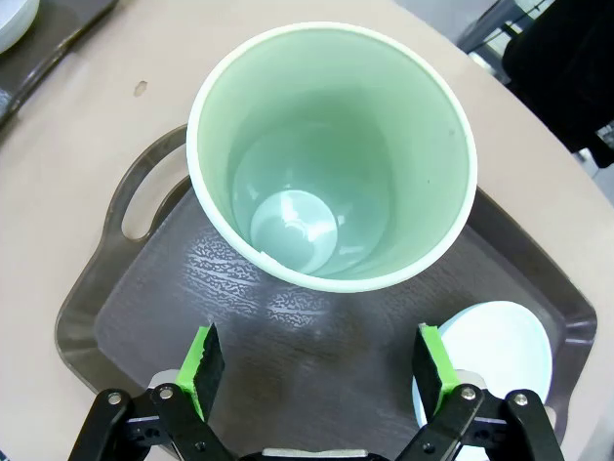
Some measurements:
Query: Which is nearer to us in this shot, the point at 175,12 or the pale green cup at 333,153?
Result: The pale green cup at 333,153
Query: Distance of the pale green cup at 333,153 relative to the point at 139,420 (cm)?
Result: 14.9 cm
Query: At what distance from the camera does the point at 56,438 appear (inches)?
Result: 8.1 in
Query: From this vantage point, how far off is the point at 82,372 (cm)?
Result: 19.9 cm
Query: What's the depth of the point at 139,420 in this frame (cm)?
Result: 8.3 cm
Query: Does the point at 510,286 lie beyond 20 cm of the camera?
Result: Yes
